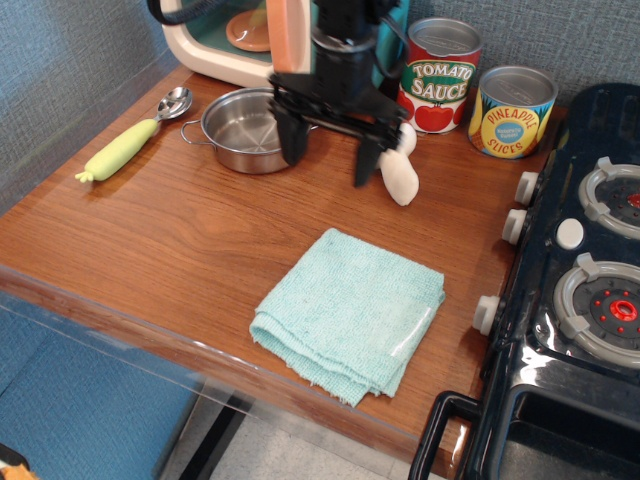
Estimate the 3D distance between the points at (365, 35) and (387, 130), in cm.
6.6
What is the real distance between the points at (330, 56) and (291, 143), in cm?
8.2
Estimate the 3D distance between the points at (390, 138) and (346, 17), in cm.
8.9
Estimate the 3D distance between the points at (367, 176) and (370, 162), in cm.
1.4
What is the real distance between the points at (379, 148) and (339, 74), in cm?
5.7
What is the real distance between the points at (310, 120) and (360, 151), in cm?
4.5
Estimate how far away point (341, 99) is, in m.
0.40
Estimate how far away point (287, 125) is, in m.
0.43
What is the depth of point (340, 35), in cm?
37.0
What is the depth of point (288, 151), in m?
0.45
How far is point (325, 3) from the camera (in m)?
0.36
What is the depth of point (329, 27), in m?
0.37
